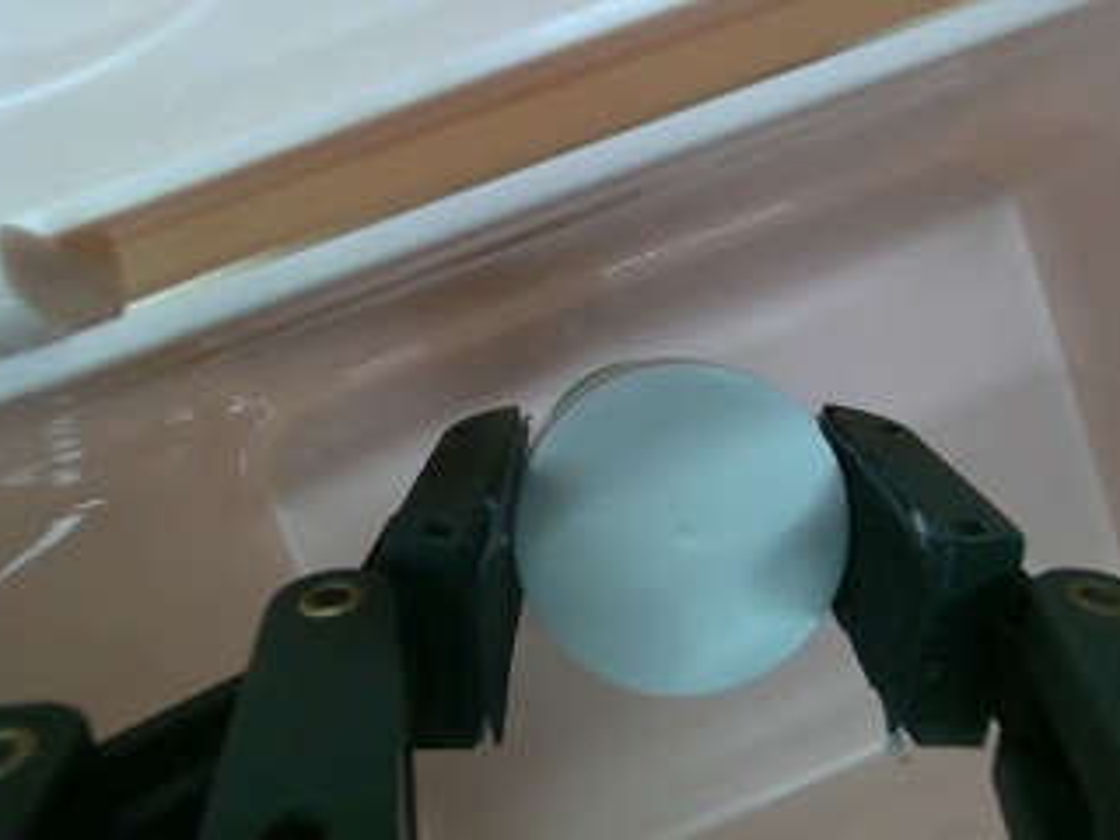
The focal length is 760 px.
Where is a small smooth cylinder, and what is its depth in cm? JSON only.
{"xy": [680, 523], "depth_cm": 8.2}
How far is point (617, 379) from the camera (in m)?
0.084
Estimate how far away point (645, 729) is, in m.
0.201
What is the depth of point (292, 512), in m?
0.184
